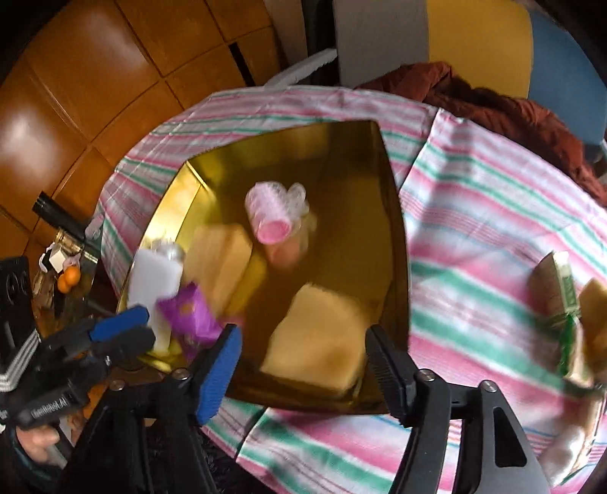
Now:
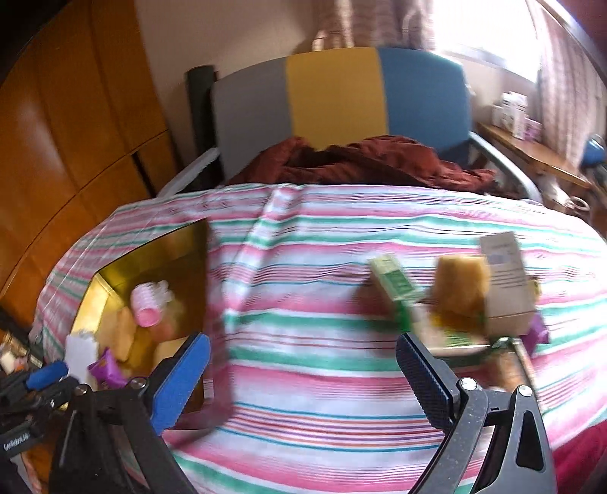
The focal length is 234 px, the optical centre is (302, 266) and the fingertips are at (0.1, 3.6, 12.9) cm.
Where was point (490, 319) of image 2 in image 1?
out of view
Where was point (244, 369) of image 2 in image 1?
[415, 339]
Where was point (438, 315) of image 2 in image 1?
[586, 342]
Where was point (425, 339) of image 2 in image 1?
[575, 363]
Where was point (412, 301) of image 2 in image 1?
[576, 318]
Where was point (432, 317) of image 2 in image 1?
[583, 342]
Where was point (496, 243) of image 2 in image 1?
out of view
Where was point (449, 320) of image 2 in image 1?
[589, 351]
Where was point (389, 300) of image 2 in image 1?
[557, 305]
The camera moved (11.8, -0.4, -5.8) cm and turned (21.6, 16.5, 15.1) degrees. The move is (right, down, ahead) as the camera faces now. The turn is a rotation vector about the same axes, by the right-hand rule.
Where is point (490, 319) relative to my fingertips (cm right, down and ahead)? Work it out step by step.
Match in image 1: out of view, so can't triangulate
Estimated depth ≈ 15.0 cm
Right of the camera ≈ 16.3 cm
Down from the camera ≈ 4.6 cm
From the fingertips = (right, down, depth) - fingertips = (16.3, 4.6, 15.0) - (0.1, 3.6, 12.9) = (16.2, 1.0, 2.1) cm
Would closing now pinch that exact spot? no
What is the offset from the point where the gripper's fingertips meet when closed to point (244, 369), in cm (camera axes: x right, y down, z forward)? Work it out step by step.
Match in image 1: (415, 339)
Lens distortion: too large to triangulate
Estimated depth ≈ 21.1 cm
Right of the camera ≈ -5.7 cm
Down from the camera ≈ 10.3 cm
From the fingertips = (right, down, depth) - fingertips = (-5.7, 10.3, 21.1) - (0.1, 3.6, 12.9) = (-5.8, 6.7, 8.2) cm
Would closing now pinch that exact spot? no
